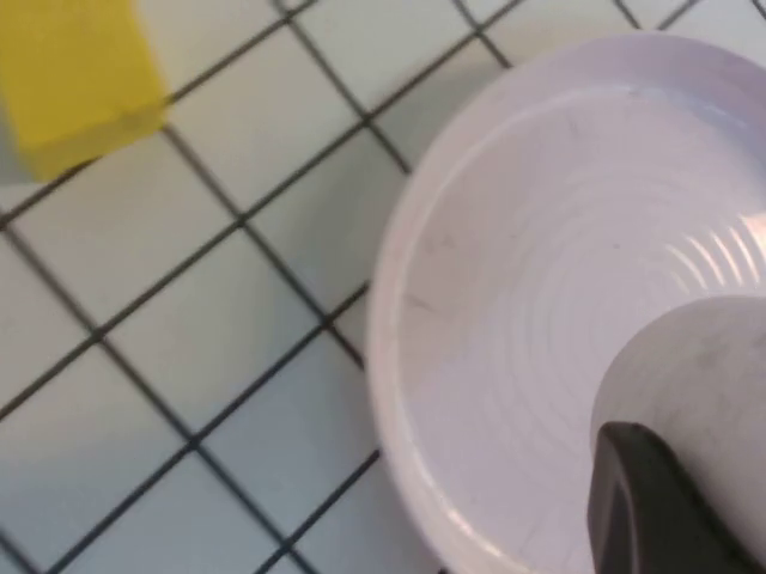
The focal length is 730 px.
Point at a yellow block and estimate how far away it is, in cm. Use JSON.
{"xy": [79, 78], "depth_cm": 21.2}
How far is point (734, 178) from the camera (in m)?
0.29
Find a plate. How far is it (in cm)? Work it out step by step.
Pixel: (502, 287)
Edges: (413, 515), (707, 46)
Size in the image = √((707 - 413)² + (515 - 46)²) = 554 px
True size ≈ 19.8 cm
Distance from the camera = focal length × true size / size in the image = 730 × 19.8 / 554 = 26.1 cm
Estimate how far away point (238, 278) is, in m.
0.25
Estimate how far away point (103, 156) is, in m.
0.24
